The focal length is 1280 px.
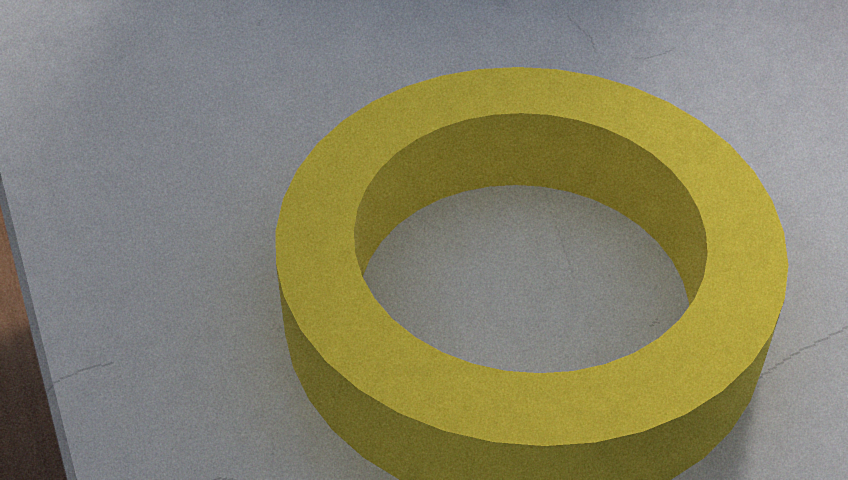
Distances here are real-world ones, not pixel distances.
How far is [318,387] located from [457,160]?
0.239 ft

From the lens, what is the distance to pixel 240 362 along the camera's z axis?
28.3cm

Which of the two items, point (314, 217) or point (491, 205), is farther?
point (491, 205)

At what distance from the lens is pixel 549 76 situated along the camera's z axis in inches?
12.27

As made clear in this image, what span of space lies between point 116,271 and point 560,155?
109mm

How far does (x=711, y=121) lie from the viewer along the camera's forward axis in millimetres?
336

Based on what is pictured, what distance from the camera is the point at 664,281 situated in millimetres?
299

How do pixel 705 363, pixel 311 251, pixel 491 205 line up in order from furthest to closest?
1. pixel 491 205
2. pixel 311 251
3. pixel 705 363

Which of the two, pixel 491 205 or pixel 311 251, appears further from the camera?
pixel 491 205

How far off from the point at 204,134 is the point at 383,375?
0.360 feet

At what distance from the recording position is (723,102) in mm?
342

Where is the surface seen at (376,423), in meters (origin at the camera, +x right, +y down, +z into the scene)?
(-0.009, 0.036, 0.253)

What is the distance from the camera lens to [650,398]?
0.812ft

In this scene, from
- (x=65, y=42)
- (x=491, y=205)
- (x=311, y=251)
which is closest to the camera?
(x=311, y=251)

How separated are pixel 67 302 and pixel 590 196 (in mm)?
127

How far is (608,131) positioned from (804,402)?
0.247 ft

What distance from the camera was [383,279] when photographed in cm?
30.0

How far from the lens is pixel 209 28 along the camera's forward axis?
1.190ft

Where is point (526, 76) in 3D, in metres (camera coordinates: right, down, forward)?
(0.025, -0.040, 0.312)

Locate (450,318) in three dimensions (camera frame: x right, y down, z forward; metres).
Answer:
(0.006, 0.018, 0.292)

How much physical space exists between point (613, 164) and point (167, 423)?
11.9 centimetres

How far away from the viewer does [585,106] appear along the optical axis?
0.304 meters

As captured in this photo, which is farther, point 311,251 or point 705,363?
point 311,251
